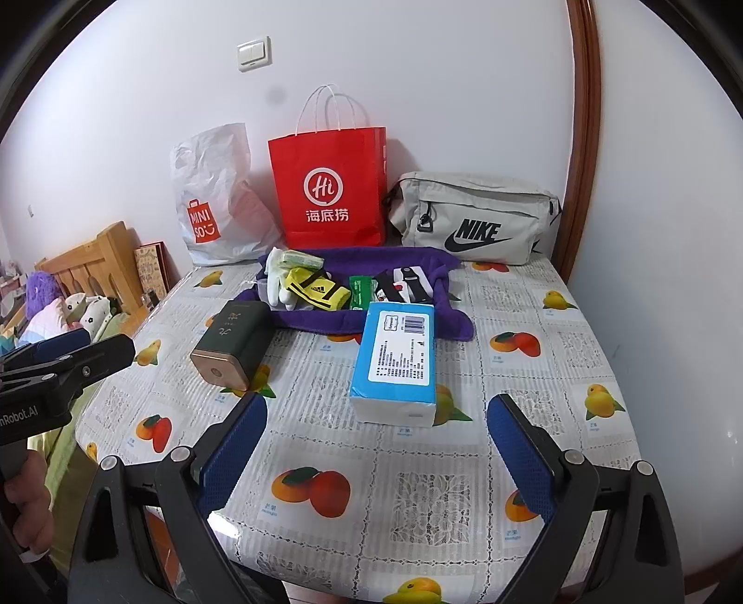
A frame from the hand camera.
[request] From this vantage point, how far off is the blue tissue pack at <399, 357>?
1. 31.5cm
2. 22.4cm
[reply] 1
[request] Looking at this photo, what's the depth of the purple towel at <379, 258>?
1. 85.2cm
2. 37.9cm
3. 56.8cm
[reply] 3
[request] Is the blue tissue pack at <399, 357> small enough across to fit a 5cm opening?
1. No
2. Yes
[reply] 1
